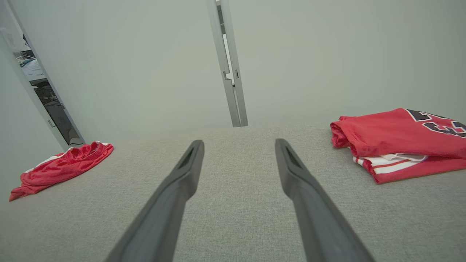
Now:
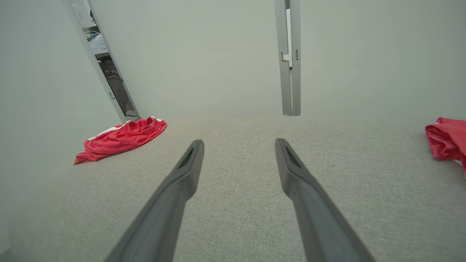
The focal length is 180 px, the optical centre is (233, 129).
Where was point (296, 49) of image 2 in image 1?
[236, 69]
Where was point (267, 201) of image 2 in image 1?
[206, 201]
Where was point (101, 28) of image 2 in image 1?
[37, 53]
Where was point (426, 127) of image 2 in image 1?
[330, 124]
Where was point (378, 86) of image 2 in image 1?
[304, 96]
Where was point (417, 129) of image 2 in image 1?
[326, 127]
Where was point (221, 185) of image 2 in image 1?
hidden
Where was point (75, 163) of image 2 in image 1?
[11, 199]
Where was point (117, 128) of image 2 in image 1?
[58, 156]
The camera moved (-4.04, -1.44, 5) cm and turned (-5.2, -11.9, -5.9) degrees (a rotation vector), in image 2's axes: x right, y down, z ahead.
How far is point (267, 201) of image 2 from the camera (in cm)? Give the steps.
Match in image 1: (206, 201)
Lens distortion: small
Without the rotation = (206, 201) rotated by (5.2, 11.9, 5.9) degrees = (238, 181)
Shift in x = 238 - 267 = -29 px
Pixels from centre = 238 - 233 = 5 px
Depth = (focal length * move right - pixels from centre * move ahead) / shift = (180 * (-4.04) - 5 * 5) / (-29) = (-727.2 - 25) / (-29) = -752.2 / (-29) = 25.9 cm
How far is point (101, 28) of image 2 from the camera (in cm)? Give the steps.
Match in image 1: (37, 53)
Lens distortion: too large to triangulate
Estimated depth ≈ 100.9 cm
